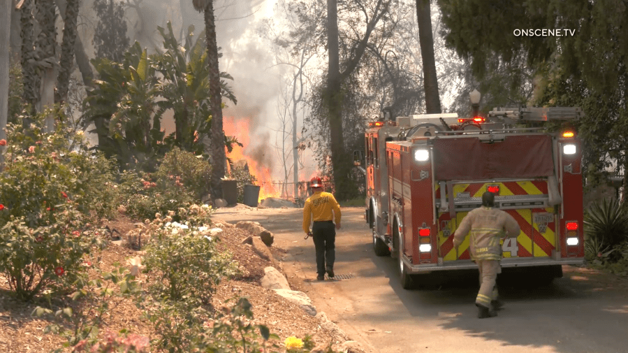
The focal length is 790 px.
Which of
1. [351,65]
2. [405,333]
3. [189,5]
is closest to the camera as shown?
[405,333]

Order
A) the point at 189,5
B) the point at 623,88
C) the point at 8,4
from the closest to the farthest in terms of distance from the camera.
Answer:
the point at 8,4 → the point at 623,88 → the point at 189,5

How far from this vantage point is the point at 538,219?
10.6 meters

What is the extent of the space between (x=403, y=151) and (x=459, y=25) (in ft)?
13.6

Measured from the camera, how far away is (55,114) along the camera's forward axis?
31.3 feet

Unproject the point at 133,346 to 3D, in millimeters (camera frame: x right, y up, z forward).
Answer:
(-872, -821, 3814)

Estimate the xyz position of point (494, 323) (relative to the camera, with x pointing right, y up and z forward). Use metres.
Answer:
(2.11, -1.72, 9.20)

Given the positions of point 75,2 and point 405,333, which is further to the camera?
point 75,2

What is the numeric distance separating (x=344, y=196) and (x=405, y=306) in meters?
25.9

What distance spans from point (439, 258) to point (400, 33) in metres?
29.5

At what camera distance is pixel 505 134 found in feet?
35.4

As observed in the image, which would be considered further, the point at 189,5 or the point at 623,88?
the point at 189,5

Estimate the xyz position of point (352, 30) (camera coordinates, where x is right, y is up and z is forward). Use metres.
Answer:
(1.81, 6.89, 37.19)

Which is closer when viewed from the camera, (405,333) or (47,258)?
(47,258)

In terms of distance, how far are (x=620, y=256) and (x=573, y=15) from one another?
177 inches

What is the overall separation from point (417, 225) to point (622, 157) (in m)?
7.06

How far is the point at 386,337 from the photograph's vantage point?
8914 millimetres

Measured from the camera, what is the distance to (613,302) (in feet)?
33.9

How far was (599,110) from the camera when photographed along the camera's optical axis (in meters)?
15.3

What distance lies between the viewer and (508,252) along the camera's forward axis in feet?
34.6

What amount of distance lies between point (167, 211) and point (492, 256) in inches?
239

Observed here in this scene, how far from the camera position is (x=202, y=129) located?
34500mm

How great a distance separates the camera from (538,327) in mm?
8820
